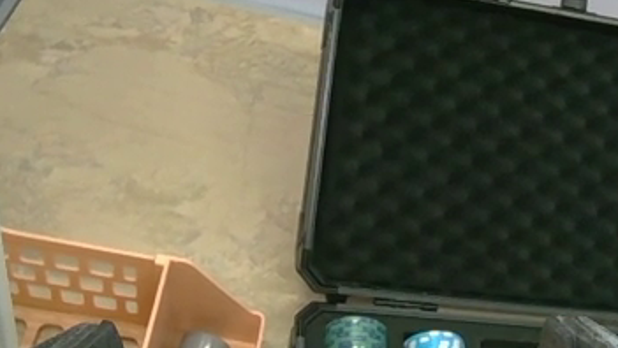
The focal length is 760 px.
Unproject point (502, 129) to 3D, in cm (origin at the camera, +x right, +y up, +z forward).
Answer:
(13.6, 3.1, 52.0)

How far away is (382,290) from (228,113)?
23.5cm

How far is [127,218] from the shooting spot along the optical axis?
0.565 meters

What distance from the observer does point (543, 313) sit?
19.93 inches

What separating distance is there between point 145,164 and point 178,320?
16.3 centimetres

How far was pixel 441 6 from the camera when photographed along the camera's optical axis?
0.509 m

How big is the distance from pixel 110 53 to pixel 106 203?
164 millimetres

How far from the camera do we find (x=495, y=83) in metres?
0.518

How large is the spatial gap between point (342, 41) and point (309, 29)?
0.803ft

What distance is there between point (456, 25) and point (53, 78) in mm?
338

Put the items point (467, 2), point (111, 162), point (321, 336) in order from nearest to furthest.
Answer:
1. point (321, 336)
2. point (467, 2)
3. point (111, 162)

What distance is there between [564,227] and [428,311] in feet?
0.394

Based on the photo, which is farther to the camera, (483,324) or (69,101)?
(69,101)

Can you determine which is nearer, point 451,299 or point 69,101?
point 451,299

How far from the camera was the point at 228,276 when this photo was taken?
546 mm

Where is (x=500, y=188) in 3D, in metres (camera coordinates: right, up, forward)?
(0.135, -0.011, 0.520)

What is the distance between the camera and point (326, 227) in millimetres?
504

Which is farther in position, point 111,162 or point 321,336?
point 111,162

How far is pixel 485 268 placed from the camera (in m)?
0.516

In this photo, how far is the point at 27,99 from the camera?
2.056 ft

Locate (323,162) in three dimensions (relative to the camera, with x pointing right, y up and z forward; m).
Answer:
(0.010, 0.007, 0.497)

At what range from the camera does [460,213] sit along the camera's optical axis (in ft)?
1.694

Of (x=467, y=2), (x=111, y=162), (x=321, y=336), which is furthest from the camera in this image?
(x=111, y=162)
